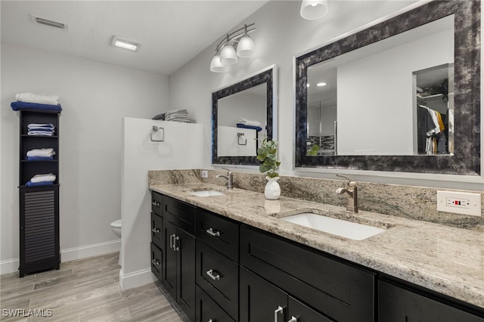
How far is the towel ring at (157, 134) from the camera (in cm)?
252.9
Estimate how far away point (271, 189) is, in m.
1.656
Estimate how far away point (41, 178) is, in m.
2.590
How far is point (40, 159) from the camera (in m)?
2.581
